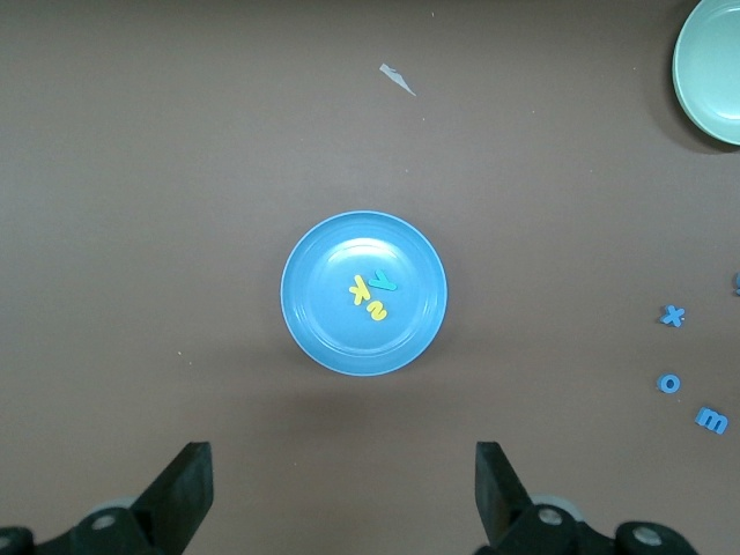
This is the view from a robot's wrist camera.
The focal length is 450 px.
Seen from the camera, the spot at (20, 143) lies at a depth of 532 millimetres.
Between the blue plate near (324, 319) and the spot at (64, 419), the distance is 351 millimetres.
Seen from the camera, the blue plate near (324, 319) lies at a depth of 549 millimetres.
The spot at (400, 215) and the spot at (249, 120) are 216 millimetres apart.
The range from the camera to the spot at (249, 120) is 539 millimetres.
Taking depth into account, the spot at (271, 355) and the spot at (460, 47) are 444 millimetres apart.
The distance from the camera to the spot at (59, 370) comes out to 552 millimetres.
